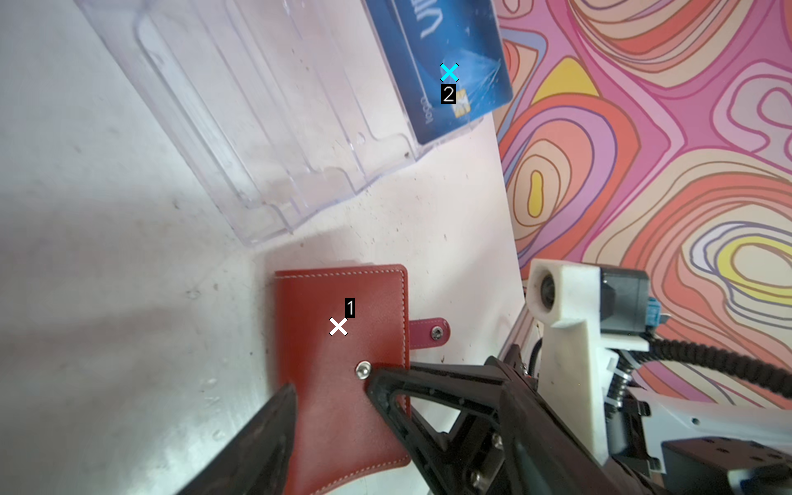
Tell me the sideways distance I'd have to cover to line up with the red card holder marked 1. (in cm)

left: 3.0 cm

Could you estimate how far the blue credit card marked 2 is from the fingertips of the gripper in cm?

14.2 cm

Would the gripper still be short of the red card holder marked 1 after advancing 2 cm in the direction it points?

yes

